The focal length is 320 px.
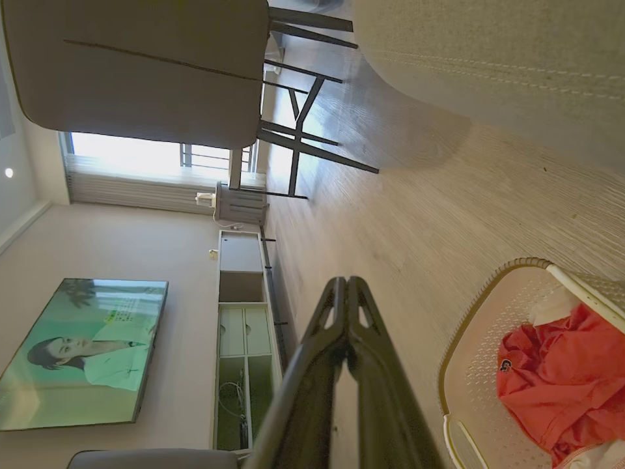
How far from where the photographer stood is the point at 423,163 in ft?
2.686

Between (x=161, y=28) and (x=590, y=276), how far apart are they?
961mm

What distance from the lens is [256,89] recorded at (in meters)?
0.911

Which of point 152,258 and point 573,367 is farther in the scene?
point 152,258

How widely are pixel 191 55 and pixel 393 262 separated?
29.92 inches

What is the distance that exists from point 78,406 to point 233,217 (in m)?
2.313

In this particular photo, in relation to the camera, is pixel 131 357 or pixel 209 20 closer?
pixel 209 20

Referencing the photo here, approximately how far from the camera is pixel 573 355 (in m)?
0.359

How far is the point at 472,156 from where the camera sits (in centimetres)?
64.5

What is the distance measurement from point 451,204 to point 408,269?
9.25 inches

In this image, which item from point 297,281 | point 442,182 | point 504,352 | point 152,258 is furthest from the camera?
point 152,258

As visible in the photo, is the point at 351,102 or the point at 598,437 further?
the point at 351,102

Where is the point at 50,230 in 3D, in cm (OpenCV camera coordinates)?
(-262.3, -3.7, 343.9)

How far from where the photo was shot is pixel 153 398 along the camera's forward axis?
2092 millimetres

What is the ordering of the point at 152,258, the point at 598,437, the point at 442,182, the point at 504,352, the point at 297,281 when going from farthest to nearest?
the point at 152,258 > the point at 297,281 > the point at 442,182 > the point at 504,352 > the point at 598,437

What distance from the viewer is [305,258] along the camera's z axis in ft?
6.475

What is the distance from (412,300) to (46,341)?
2.568m

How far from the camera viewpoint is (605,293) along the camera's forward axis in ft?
1.052

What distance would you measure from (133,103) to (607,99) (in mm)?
922

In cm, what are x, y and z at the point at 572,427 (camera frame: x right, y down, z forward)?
(30.1, 22.5, 33.9)

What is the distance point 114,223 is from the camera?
371.5cm

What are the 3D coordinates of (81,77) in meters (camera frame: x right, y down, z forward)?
(-0.518, -0.353, 0.758)

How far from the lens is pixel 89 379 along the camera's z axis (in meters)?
2.098
